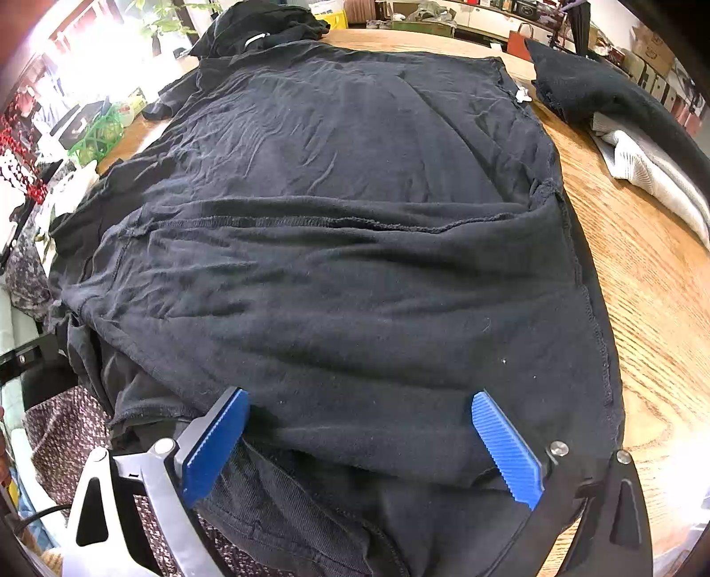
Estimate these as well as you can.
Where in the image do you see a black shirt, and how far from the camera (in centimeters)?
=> 346,248, 13.4 centimeters
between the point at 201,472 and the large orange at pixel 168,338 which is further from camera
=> not visible
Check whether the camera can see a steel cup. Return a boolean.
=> false
